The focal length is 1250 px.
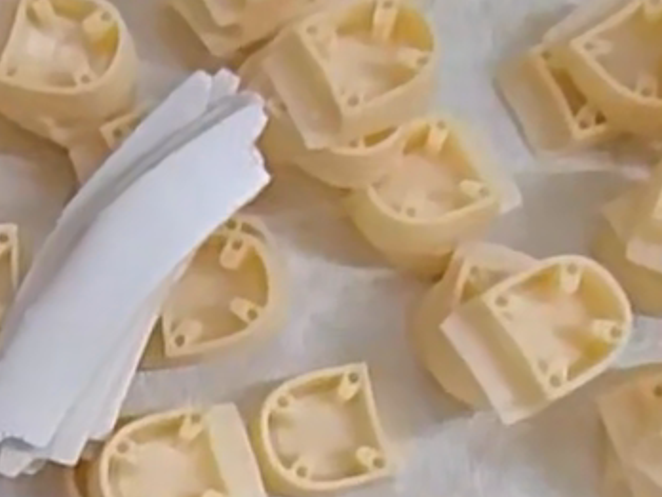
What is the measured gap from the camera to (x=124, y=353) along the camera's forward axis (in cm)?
45.2

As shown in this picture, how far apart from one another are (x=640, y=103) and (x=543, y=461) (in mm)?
149

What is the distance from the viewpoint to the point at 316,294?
1.704 feet

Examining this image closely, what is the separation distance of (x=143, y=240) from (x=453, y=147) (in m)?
0.13

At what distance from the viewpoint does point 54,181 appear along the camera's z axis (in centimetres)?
52.2

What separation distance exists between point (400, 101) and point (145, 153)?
3.83 inches

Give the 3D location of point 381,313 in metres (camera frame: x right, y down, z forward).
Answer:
(0.020, 0.027, 0.521)

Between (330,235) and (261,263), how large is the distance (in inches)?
2.43

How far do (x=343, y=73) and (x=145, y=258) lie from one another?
105 millimetres

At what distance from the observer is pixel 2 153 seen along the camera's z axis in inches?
20.63

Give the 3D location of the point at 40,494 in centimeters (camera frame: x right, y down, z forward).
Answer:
(-11.4, 9.7, 48.1)

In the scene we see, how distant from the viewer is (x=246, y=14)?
19.99 inches

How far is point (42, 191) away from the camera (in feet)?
1.71

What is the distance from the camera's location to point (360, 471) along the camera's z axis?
19.22 inches

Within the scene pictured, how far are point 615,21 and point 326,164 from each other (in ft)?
0.49

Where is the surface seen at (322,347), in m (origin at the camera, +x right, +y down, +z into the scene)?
(-0.004, 0.041, 0.516)

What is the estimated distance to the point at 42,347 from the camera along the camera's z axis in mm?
446

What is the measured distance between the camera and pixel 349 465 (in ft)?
1.61
